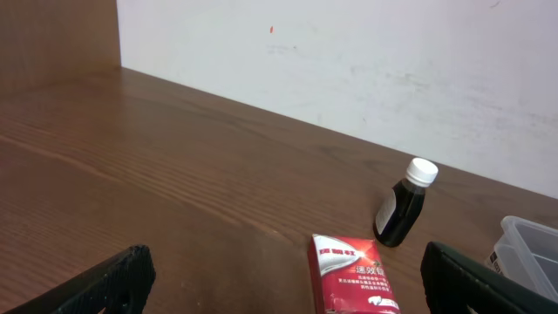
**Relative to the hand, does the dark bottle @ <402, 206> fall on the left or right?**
right

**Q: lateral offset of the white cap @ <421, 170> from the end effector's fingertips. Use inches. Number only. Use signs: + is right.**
6.0

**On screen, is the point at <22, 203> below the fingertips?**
no

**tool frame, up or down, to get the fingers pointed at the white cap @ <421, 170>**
down

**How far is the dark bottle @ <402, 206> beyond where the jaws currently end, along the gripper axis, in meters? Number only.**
0.199

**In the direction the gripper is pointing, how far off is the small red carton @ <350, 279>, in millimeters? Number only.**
109

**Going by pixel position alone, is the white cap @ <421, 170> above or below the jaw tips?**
above

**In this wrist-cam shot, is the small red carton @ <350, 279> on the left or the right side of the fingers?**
right

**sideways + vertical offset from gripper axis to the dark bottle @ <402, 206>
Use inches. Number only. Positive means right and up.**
(5.5, -4.8)

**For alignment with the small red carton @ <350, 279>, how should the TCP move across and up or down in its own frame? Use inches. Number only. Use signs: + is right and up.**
(2.5, -5.4)

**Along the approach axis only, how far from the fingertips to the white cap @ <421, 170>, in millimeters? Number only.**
200

